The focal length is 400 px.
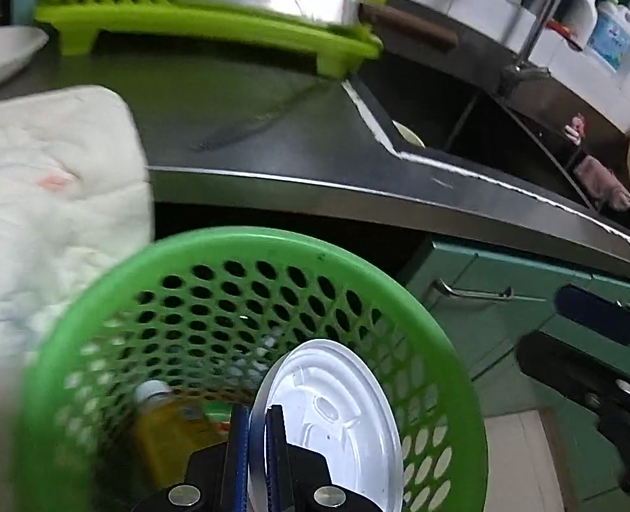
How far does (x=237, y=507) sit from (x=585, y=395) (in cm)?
13.5

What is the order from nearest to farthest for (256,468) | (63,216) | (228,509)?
(228,509) → (256,468) → (63,216)

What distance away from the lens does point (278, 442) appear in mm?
93

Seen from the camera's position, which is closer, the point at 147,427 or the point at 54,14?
the point at 147,427

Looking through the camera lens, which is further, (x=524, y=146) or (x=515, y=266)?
(x=524, y=146)

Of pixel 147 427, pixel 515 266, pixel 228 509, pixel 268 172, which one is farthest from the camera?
pixel 515 266

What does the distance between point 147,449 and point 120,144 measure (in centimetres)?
20.2

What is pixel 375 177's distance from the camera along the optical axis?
322 mm

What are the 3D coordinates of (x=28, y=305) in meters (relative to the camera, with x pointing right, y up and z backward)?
(-0.146, -0.021, -0.166)

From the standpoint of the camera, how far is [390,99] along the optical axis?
757mm

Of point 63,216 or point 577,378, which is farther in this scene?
point 63,216

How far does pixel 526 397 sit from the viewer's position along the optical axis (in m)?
0.944

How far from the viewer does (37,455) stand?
5.26 inches

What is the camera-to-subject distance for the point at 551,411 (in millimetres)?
1088

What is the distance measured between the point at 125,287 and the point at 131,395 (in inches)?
4.47

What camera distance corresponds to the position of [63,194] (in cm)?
20.1

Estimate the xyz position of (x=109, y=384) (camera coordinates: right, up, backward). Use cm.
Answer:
(-14.2, -8.6, -24.0)

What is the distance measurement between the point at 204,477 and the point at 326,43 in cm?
43.2

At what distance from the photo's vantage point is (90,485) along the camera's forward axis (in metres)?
0.189

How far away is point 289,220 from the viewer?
0.312 meters

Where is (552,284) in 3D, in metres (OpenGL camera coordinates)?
(0.331, -0.027, -0.484)

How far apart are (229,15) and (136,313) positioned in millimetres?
311

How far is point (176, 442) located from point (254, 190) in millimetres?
183
